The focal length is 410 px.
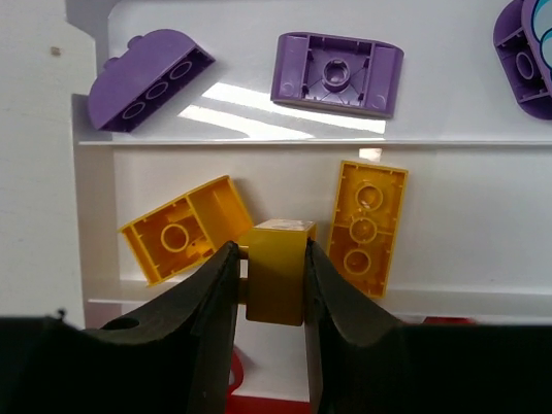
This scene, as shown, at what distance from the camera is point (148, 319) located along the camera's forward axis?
0.078 m

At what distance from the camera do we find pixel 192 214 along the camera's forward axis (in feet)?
0.616

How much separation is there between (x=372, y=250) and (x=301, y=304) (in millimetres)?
74

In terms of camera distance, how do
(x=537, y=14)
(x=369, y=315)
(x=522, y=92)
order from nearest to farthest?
1. (x=369, y=315)
2. (x=537, y=14)
3. (x=522, y=92)

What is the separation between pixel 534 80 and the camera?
0.182m

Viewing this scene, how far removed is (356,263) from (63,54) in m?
0.198

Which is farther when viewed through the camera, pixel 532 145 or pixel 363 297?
pixel 532 145

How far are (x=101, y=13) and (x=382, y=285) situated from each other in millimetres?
199

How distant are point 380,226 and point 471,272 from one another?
6.1cm

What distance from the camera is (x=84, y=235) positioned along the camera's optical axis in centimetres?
20.4

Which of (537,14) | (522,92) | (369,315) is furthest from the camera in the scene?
(522,92)

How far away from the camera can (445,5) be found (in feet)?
0.647

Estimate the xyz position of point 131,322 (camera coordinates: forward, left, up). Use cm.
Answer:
(7.6, 2.7, -2.2)

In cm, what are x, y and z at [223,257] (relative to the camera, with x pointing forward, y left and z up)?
(12.4, 1.6, -1.6)

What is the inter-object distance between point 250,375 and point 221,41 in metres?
0.188

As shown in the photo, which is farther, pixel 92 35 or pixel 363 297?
pixel 92 35

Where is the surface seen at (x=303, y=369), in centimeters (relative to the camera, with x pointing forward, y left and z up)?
(23.1, -1.6, -9.3)

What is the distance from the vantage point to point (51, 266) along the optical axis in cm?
24.8

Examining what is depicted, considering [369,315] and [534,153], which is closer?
[369,315]

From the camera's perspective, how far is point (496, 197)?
205 millimetres

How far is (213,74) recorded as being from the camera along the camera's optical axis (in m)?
0.216

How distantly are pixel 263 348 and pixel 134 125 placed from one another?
0.469ft

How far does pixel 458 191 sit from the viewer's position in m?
0.207
